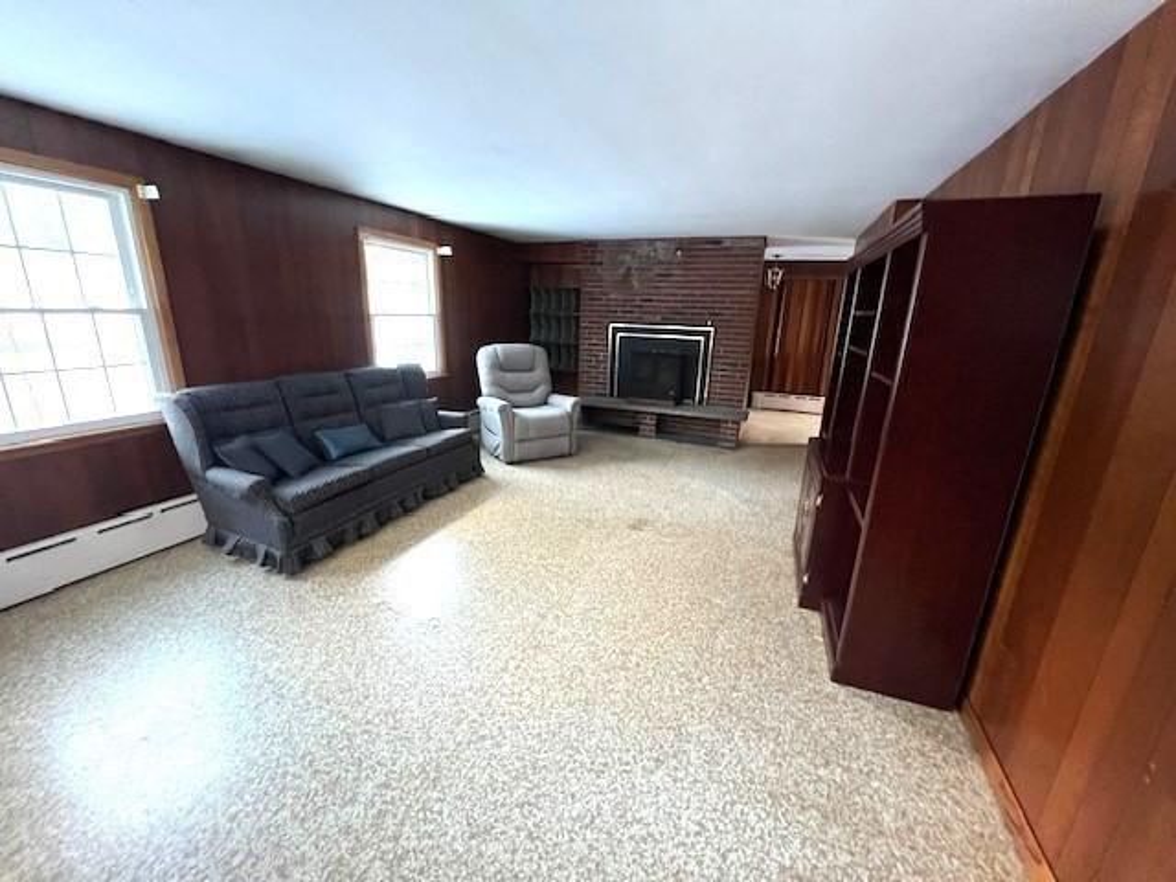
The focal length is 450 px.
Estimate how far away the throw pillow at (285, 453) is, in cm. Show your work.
Endpoints: (264, 431), (306, 474)
Actual span ≈ 36.1 cm
Span in the image = √((306 − 264)² + (474 − 431)²) = 60 px
Distance from the camera = focal length × actual span / span in the image = 450 × 36.1 / 60 = 270.8 cm
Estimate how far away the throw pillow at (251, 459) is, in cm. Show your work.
Endpoints: (229, 439), (272, 481)
Actual span ≈ 33.8 cm
Span in the image = √((272 − 229)² + (481 − 439)²) = 60 px
Distance from the camera = focal length × actual span / span in the image = 450 × 33.8 / 60 = 253.5 cm
